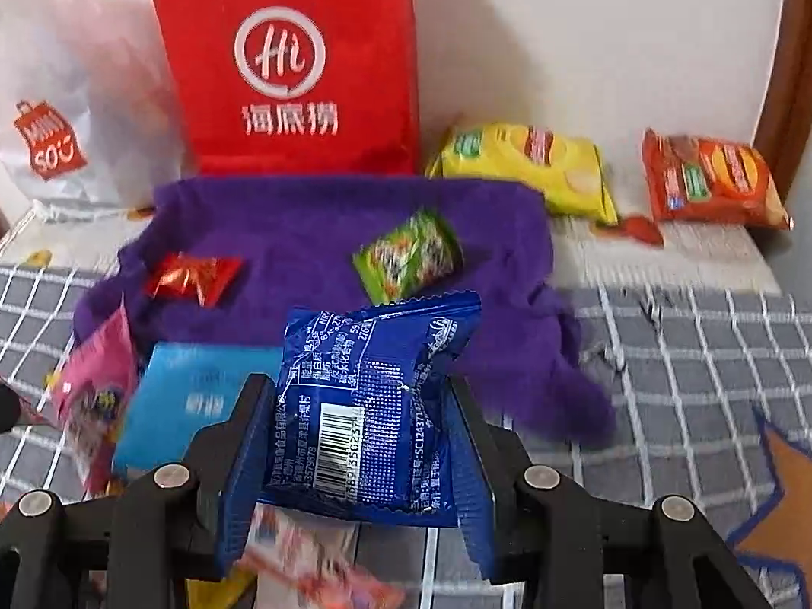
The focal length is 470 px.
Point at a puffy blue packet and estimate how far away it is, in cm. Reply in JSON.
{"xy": [358, 435], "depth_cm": 10.2}
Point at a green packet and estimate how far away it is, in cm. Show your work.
Location: (421, 250)
Edge pixels: (362, 282), (453, 232)
Size in the image = sqrt((453 - 362)^2 + (282 - 232)^2) = 104 px
Physical size: about 7.8 cm
Distance from the camera = focal length * physical size / size in the image = 470 * 7.8 / 104 = 35.2 cm
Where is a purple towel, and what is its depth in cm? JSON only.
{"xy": [299, 229], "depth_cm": 42.6}
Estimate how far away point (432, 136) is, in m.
0.519
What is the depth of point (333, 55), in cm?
36.9
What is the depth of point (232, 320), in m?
0.347
